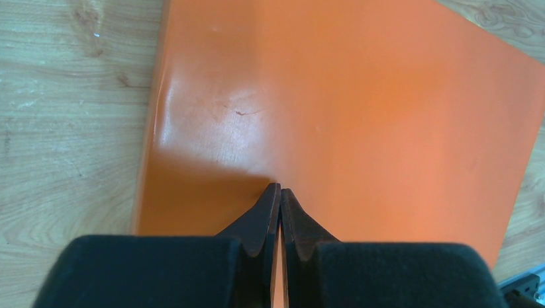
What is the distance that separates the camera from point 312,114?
0.153 m

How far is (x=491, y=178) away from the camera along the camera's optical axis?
0.238m

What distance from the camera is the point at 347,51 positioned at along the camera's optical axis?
0.157 meters

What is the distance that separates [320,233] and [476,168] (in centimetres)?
20.8

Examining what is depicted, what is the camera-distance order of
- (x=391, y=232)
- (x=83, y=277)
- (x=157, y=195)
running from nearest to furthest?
(x=83, y=277) < (x=157, y=195) < (x=391, y=232)

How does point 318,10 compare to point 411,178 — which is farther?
point 411,178

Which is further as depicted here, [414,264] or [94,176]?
[94,176]

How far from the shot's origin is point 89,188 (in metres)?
0.170

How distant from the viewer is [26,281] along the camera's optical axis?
16.3 centimetres

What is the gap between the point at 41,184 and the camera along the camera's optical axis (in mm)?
159

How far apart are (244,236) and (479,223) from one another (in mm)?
249

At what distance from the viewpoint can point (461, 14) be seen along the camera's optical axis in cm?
29.4

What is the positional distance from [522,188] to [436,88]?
1.189ft

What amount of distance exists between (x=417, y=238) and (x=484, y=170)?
0.291 feet

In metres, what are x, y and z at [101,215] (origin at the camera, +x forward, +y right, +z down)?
(0.175, -0.104, 0.037)

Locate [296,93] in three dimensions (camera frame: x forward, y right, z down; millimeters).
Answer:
(148, 12, -31)

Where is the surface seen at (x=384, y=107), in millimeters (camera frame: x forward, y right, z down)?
(174, 69, -29)

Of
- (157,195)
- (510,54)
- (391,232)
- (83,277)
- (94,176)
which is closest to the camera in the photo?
(83,277)

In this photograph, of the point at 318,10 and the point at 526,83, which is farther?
the point at 526,83

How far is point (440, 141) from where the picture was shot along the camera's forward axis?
7.90 inches

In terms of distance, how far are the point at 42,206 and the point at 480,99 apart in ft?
0.985

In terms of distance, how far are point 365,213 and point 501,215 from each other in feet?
0.557

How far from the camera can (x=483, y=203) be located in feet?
0.781
